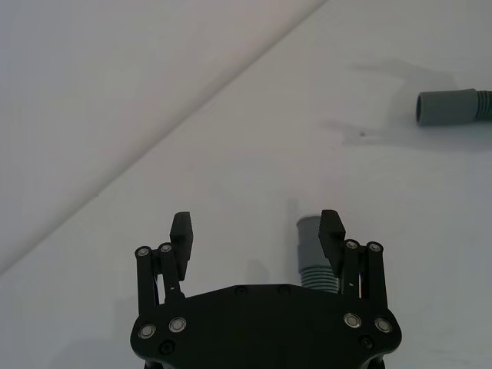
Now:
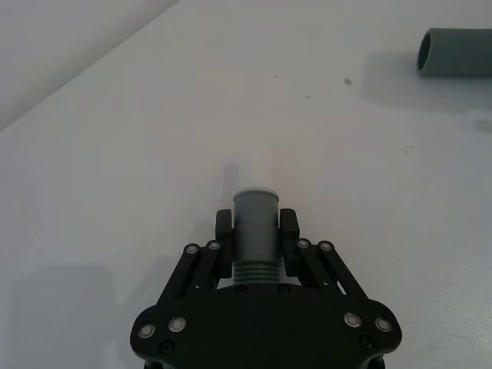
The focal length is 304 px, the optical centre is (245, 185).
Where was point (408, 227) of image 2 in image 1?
[421, 242]
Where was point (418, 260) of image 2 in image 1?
[431, 266]
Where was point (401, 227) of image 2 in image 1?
[415, 243]
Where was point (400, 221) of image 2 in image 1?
[414, 238]
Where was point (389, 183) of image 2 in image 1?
[403, 210]
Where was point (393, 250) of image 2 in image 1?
[410, 260]
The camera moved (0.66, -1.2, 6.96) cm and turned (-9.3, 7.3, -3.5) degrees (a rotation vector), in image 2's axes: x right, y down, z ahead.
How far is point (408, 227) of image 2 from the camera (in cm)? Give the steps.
In image 1: (421, 242)
Lens distortion: small
Corrected for the turn = (421, 242) rotated by (9.3, -7.3, 3.5) degrees = (368, 199)
Parallax in x = 368 - 408 = -40 px
Pixels from centre = 368 - 245 = 123 px
Depth = (focal length × move right - pixels from centre × move ahead) / parallax = (304 × 0.66 - 123 × 6.96) / (-40) = (200.64 - 856.08) / (-40) = -655.44 / (-40) = 16.4 cm
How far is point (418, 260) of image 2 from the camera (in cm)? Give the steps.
In image 1: (431, 266)
Lens distortion: small
Corrected for the turn = (431, 266) rotated by (9.3, -7.3, 3.5) degrees = (373, 220)
Parallax in x = 373 - 418 = -45 px
Pixels from centre = 373 - 245 = 128 px
Depth = (focal length × move right - pixels from centre × move ahead) / parallax = (304 × 0.66 - 128 × 6.96) / (-45) = (200.64 - 890.88) / (-45) = -690.24 / (-45) = 15.3 cm
